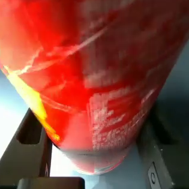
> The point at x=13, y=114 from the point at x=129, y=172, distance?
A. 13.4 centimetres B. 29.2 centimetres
A
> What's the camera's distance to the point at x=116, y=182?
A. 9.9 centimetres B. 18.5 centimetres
B
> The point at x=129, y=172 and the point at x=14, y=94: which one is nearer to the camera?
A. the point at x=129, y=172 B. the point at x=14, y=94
A
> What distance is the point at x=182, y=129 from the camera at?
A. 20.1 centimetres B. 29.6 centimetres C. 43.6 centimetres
A
